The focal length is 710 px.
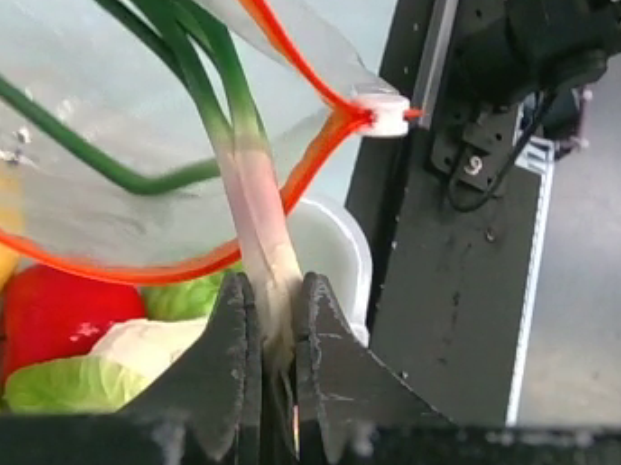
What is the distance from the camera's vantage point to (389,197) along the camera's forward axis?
1.689 feet

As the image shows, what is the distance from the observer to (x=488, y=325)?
1.706 feet

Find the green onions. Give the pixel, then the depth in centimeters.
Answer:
(255, 193), 14.2 centimeters

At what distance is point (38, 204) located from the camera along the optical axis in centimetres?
37.9

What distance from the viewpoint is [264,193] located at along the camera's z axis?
0.143 metres

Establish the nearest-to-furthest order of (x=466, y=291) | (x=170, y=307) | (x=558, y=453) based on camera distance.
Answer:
(x=558, y=453) < (x=170, y=307) < (x=466, y=291)

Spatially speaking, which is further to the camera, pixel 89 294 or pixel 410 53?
pixel 410 53

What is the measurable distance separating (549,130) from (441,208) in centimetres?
13.9

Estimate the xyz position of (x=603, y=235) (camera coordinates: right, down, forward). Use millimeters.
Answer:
(244, 1, 591)

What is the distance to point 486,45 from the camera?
0.516 metres

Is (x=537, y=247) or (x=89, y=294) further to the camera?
(x=537, y=247)

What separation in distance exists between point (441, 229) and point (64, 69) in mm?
280

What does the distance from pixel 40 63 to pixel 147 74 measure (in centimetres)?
6.5

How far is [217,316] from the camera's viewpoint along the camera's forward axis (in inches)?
4.54

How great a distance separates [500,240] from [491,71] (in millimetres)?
126

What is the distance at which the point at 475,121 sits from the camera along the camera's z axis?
532 millimetres

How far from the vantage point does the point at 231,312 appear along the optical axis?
119 millimetres

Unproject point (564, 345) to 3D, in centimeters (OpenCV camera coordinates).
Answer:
(19.5, 8.6, 55.0)
